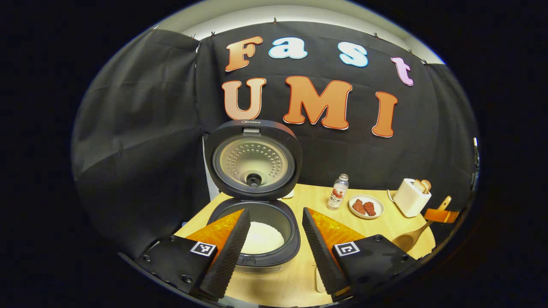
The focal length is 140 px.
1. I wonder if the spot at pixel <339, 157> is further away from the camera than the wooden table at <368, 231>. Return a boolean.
true
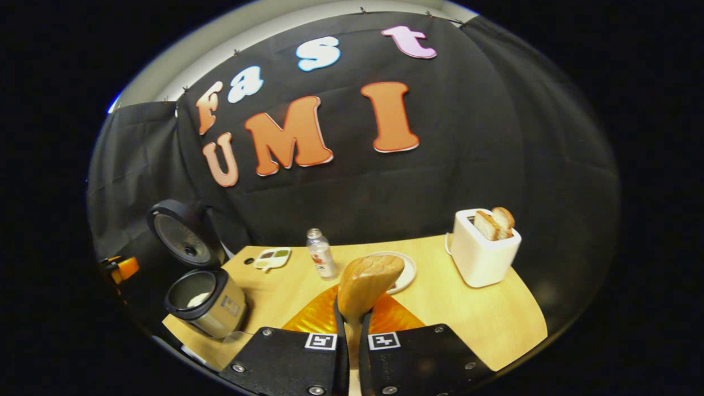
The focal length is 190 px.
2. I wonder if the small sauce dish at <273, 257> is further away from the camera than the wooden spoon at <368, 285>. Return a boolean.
true
